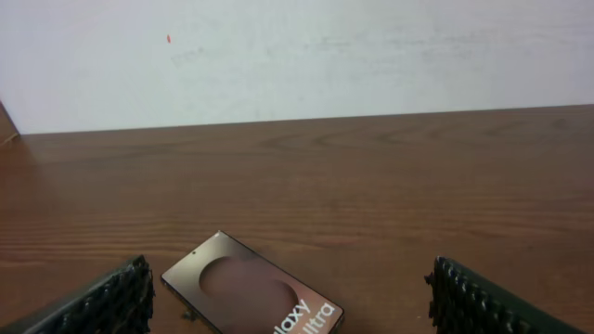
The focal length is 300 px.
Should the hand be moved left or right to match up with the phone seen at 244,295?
Left
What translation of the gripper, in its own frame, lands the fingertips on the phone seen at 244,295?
4.9 centimeters left / 15.1 centimeters down / 12.1 centimeters forward
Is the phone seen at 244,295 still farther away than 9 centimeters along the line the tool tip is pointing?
Yes
